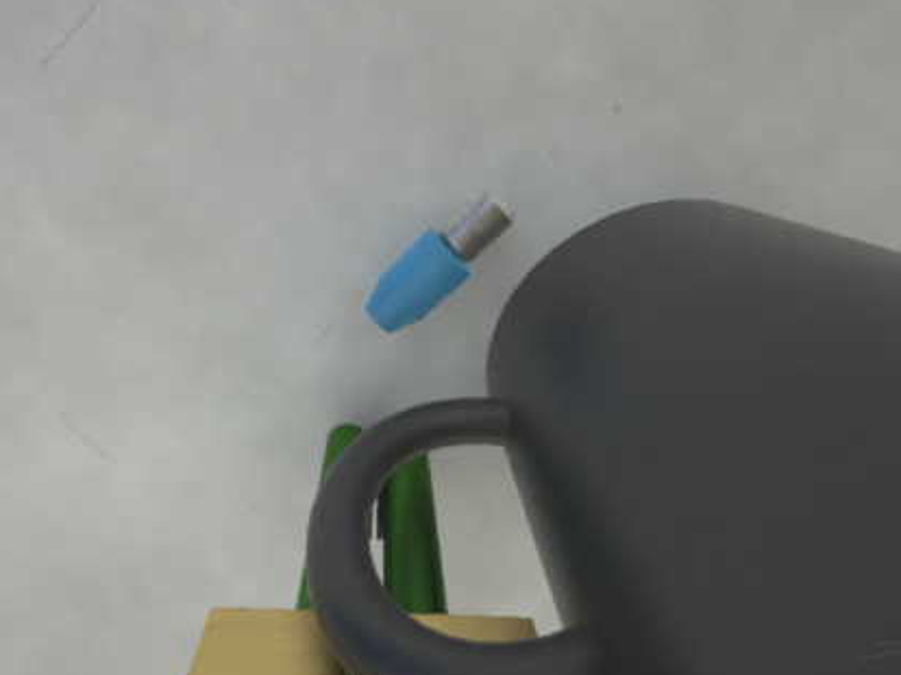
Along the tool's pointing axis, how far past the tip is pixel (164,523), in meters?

About 0.006 meters, forward only.

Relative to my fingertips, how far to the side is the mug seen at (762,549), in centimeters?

Approximately 3.4 centimeters right.

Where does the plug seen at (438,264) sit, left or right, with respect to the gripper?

Should be right.

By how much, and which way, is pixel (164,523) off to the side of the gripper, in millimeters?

From here, 63 millimeters left.

